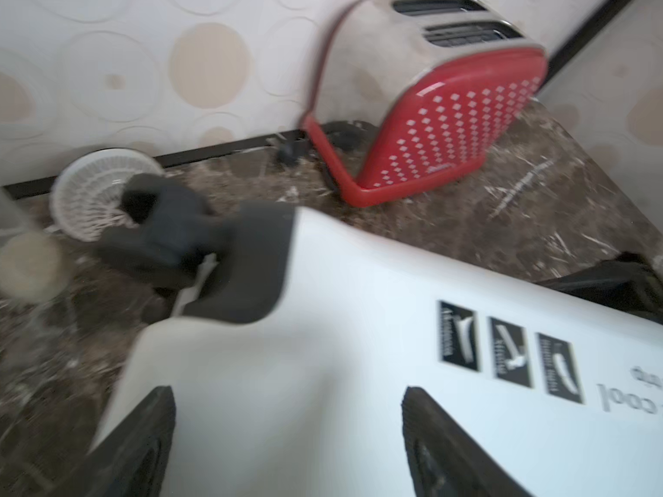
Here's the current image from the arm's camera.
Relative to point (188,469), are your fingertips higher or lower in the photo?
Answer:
In the photo, the fingertips appear higher than point (188,469).
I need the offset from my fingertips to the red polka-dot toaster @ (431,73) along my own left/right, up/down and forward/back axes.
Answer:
It's 0.145 metres right, 0.094 metres up and 0.270 metres forward.
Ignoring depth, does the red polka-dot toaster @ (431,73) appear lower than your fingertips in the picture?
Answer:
No.
